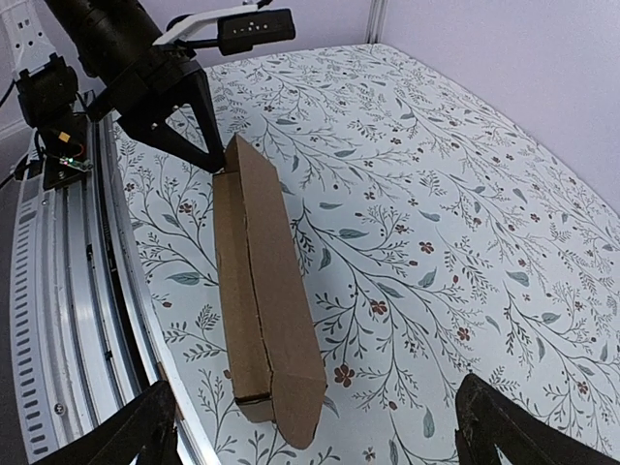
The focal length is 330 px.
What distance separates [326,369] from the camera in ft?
0.840

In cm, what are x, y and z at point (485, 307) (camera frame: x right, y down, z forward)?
(17.9, 7.9, 30.1)

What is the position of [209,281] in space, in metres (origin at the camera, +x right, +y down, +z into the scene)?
(-0.096, 0.048, 0.300)

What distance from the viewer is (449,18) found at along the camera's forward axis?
0.602 metres

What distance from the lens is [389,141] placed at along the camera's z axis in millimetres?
470

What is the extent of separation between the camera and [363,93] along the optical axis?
56.9 cm

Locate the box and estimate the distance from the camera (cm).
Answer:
(281,281), 18.8 cm

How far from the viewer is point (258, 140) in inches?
17.53

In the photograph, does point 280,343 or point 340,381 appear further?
point 340,381

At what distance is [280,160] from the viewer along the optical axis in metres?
0.421

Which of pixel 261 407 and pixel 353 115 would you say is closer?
pixel 261 407

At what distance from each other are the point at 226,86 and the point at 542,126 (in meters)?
0.619

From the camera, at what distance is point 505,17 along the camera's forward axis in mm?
488

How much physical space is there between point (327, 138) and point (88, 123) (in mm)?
413

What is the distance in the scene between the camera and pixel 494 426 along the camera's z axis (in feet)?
0.216

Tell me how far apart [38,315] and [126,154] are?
256 mm

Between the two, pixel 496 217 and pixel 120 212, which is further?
pixel 496 217

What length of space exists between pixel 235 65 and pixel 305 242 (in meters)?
0.479
